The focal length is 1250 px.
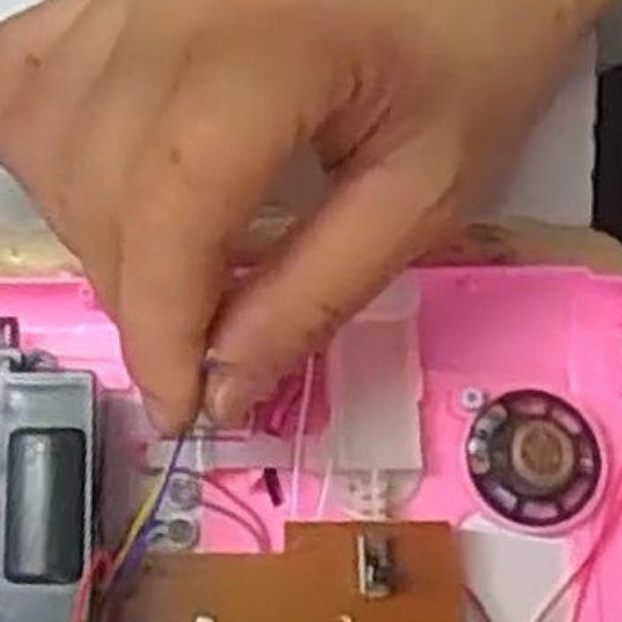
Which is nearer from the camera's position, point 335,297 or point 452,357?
point 335,297

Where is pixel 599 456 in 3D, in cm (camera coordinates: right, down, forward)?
(6.1, 3.1, 28.4)

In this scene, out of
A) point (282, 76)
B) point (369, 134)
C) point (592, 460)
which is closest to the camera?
point (282, 76)

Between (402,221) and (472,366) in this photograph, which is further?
(472,366)

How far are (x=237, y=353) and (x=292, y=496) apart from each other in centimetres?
6.9

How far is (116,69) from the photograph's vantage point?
0.702 ft

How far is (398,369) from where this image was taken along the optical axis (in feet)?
0.91

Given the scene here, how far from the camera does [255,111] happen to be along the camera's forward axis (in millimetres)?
200

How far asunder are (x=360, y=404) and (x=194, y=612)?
55 mm

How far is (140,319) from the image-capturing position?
0.21 meters

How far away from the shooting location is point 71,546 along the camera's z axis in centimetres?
23.8

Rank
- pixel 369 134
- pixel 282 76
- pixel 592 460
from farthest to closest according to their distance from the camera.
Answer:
1. pixel 592 460
2. pixel 369 134
3. pixel 282 76

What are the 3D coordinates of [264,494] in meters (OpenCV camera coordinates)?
(-0.010, 0.040, 0.281)

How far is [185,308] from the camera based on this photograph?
211 millimetres

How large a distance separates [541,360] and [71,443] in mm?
110

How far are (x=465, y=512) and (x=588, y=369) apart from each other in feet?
0.14

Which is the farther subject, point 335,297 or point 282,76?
point 335,297

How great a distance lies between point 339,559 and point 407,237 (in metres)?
0.08

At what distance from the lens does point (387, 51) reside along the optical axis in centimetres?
20.8

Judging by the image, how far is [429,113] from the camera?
22.3 centimetres

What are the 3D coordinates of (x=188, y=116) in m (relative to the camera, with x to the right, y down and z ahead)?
(-0.020, -0.031, 0.200)

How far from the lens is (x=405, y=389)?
279 mm

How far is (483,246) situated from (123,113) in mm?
103
